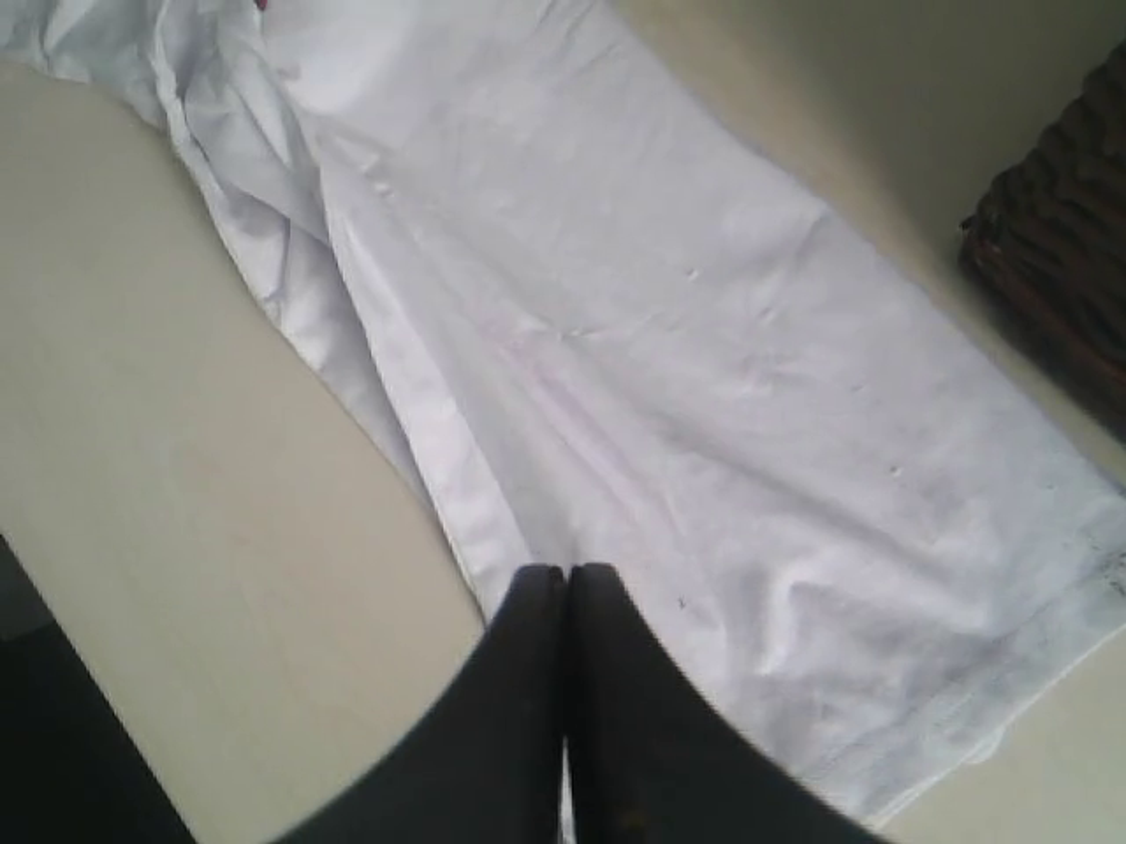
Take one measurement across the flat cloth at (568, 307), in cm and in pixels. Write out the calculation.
Actual size ≈ 18.9 cm
Endpoints: (401, 475), (736, 140)
Size in pixels = √((736 - 401)² + (475 - 140)²) = 474 px
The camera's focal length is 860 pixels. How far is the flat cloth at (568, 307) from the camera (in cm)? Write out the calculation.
Depth = focal length · actual size / size in pixels = 860 · 18.9 / 474 = 34.3 cm
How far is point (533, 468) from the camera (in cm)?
32.7
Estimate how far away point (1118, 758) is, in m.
0.294
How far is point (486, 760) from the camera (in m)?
0.072
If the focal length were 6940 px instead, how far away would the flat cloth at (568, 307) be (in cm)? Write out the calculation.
Depth = focal length · actual size / size in pixels = 6940 · 18.9 / 474 = 276.7 cm
